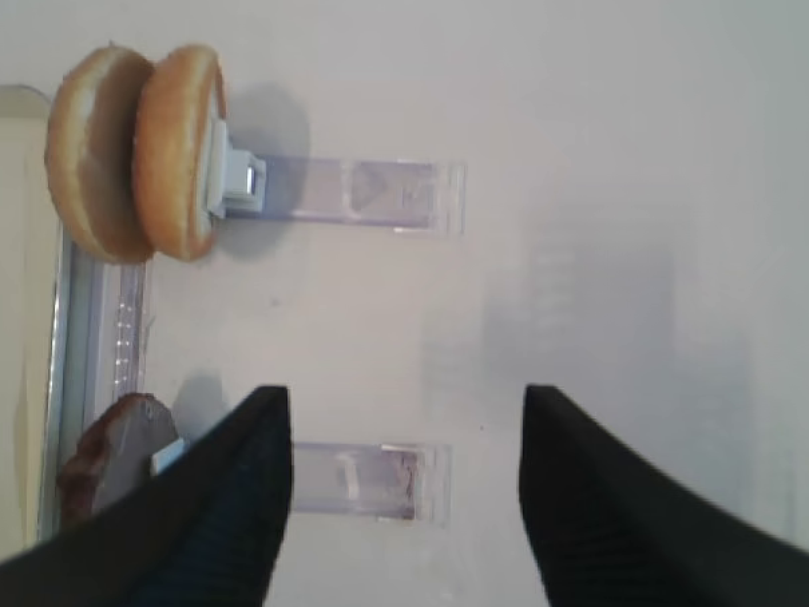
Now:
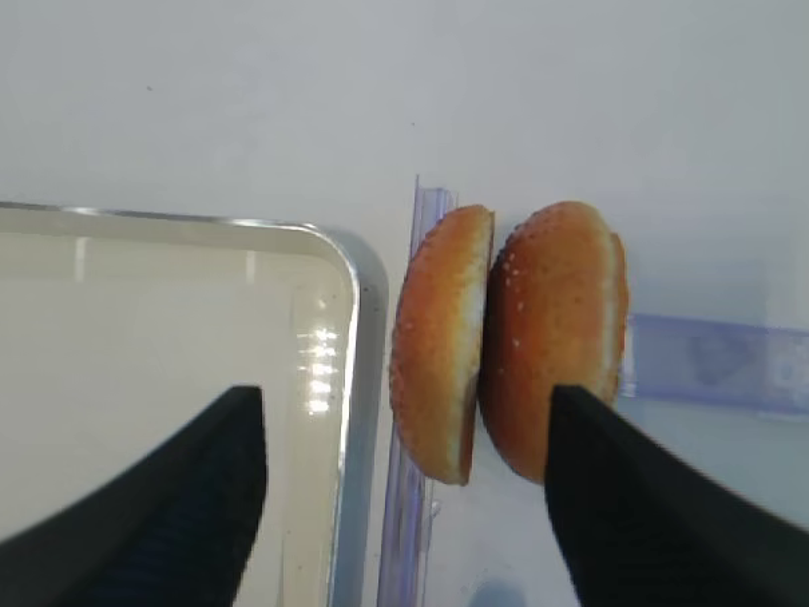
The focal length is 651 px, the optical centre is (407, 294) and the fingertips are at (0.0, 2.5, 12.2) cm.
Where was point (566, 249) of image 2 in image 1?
[169, 70]
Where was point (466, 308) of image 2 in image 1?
[77, 108]
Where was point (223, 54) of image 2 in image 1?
out of view
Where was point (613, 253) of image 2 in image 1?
[203, 72]
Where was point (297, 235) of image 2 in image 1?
[16, 94]
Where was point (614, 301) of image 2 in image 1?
[197, 102]
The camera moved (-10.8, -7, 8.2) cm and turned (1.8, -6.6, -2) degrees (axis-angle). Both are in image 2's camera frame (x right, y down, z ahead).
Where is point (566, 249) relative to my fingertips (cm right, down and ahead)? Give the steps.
Same point in image 1: (169, 70)
Lens distortion: small
Corrected for the turn = (169, 70) rotated by (-1.8, 6.6, 2) degrees = (260, 93)
Disparity in x = 260 − 566 = -306 px
Pixels from centre = 260 − 407 = -147 px
Depth = (focal length × move right − pixels from centre × move ahead) / disparity = (651 × (-10.8) − (-147) × 8.2) / (-306) = (-7030.8 − (-1205.4)) / (-306) = -5825.4 / (-306) = 19.0 cm
Right of the camera = (x − centre x) × depth / focal length = (566 − 407) × 19.0 / 651 = 4.6 cm
Down from the camera = (y − centre y) × depth / focal length = (249 − 294) × 19.0 / 651 = -1.3 cm
Offset = (right, down, depth) − fingertips = (4.6, -1.3, 19.0) − (0.0, 2.5, 12.2) = (4.6, -3.8, 6.8) cm
Between the fingers? no
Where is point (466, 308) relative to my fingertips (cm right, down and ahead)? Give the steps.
Same point in image 1: (77, 108)
Lens distortion: small
Corrected for the turn = (77, 108) rotated by (-1.8, 6.6, 2) degrees = (175, 129)
Disparity in x = 175 − 466 = -291 px
Pixels from centre = 175 − 407 = -232 px
Depth = (focal length × move right − pixels from centre × move ahead) / disparity = (651 × (-10.8) − (-232) × 8.2) / (-291) = (-7030.8 − (-1902.4)) / (-291) = -5128.4 / (-291) = 17.6 cm
Right of the camera = (x − centre x) × depth / focal length = (466 − 407) × 17.6 / 651 = 1.6 cm
Down from the camera = (y − centre y) × depth / focal length = (308 − 294) × 17.6 / 651 = 0.4 cm
Offset = (right, down, depth) − fingertips = (1.6, 0.4, 17.6) − (0.0, 2.5, 12.2) = (1.6, -2.1, 5.4) cm
Between the fingers? no
